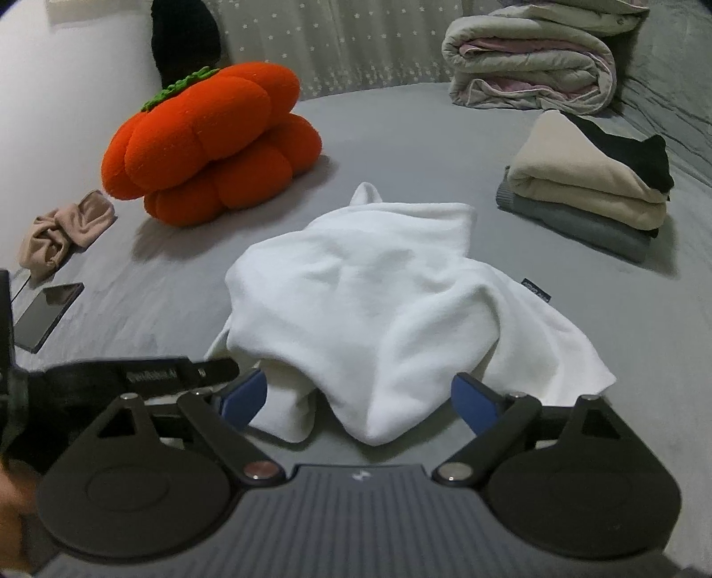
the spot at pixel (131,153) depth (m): 0.352
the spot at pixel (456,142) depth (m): 0.569
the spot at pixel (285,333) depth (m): 0.177
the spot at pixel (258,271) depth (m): 0.218
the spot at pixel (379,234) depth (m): 0.225
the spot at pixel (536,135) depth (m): 0.329
